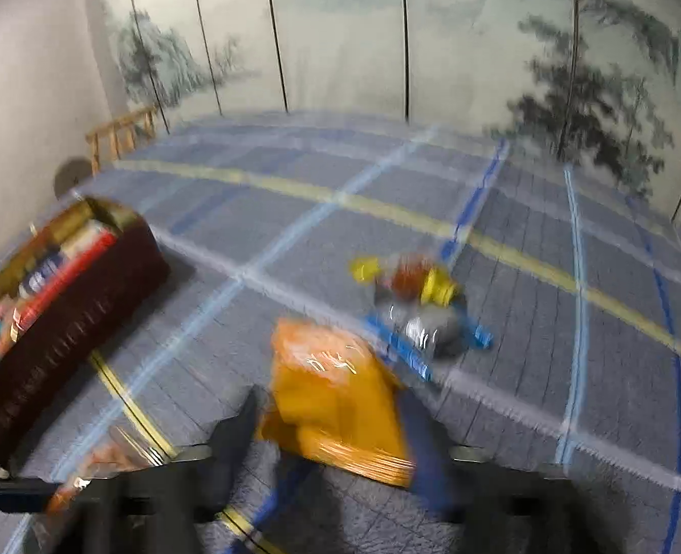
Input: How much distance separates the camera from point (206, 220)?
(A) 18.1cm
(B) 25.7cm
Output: B
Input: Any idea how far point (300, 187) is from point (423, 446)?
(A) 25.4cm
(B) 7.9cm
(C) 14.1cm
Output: A
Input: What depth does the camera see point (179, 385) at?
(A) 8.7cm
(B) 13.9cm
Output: B
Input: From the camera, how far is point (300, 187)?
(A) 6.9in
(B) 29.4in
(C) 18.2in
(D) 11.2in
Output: D
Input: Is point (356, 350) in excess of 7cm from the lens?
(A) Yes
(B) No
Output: A
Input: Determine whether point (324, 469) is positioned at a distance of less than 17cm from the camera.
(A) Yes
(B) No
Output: A
